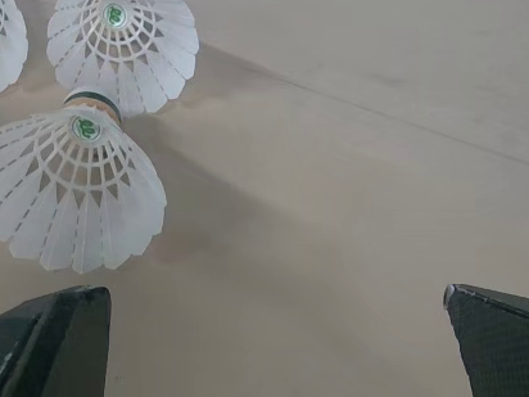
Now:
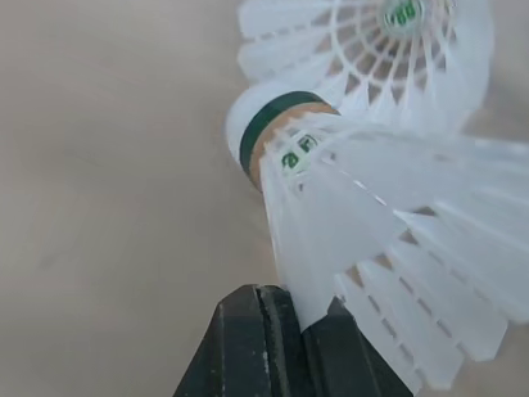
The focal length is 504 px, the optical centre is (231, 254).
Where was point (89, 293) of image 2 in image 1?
out of view
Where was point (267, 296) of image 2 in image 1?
on the gripper
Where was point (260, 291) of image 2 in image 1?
on the gripper
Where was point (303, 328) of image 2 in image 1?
on the gripper
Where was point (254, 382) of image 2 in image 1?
on the gripper
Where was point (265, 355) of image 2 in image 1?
on the gripper
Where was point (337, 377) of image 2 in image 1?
on the gripper
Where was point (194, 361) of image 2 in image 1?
on the gripper
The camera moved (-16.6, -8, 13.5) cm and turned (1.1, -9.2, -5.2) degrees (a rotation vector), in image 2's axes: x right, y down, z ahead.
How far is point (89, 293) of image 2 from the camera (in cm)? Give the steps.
Same point in image 1: out of view, so can't triangulate
Estimated depth ~ 10.9 cm
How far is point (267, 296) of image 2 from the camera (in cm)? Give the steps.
Same point in image 1: it moves with the camera, so can't triangulate
Estimated depth ~ 8.4 cm
